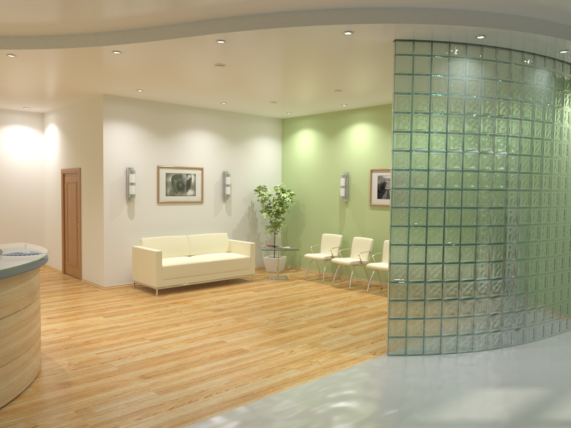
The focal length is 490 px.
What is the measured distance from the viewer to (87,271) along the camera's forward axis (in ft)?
29.8

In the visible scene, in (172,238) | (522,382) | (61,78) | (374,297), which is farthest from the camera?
(172,238)

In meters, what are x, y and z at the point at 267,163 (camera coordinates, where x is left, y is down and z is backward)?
(0.40, -1.11, -10.92)

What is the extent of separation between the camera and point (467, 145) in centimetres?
533

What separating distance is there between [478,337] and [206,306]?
3864 mm

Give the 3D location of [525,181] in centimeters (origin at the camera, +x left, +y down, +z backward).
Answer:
(-275, -37, -566)

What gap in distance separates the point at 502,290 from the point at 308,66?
141 inches

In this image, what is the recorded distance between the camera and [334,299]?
8007 mm

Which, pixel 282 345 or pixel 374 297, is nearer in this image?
pixel 282 345

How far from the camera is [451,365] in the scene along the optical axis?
200 inches

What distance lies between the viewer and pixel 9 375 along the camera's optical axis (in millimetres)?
4033

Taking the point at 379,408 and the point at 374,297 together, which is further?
the point at 374,297

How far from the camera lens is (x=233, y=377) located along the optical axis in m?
4.66

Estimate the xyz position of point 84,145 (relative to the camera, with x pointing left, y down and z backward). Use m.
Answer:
(3.68, -1.26, -9.05)

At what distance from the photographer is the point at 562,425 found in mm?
3794

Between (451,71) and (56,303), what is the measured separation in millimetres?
6380

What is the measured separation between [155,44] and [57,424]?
3864 mm

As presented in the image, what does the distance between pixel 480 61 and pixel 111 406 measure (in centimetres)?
492

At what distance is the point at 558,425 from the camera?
12.4ft

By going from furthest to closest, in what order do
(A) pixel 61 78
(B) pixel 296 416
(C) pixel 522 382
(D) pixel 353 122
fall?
(D) pixel 353 122 > (A) pixel 61 78 > (C) pixel 522 382 > (B) pixel 296 416

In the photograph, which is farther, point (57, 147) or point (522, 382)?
point (57, 147)

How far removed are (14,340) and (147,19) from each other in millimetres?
3299

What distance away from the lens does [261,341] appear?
5778 mm
